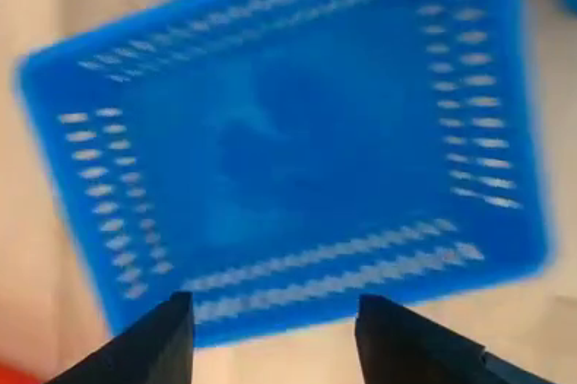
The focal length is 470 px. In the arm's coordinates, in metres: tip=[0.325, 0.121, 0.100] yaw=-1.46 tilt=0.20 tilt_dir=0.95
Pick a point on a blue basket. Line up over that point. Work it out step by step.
Blue basket: pixel (300, 152)
Spot straight below the gripper: (296, 218)
Gap right in the image ~ 0.000 m
Gap up in the image ~ 0.029 m
Image right, in the arm's axes = (cos(yaw), sin(yaw)) = (cos(-1.46), sin(-1.46)) = (0.111, -0.994)
Image up, in the arm's axes = (-sin(yaw), cos(yaw)) = (0.994, 0.111)
Move = gap right * image right + gap up * image up = 0.000 * (0.111, -0.994) + 0.029 * (0.994, 0.111) = (0.029, 0.003) m
New position = tip + move = (0.325, 0.121) + (0.029, 0.003) = (0.354, 0.124) m
Distance to move = sqrt(0.029**2 + 0.003**2) = 0.029 m
Already lined up (within 0.02 m)? 0.029 >= 0.02, so no
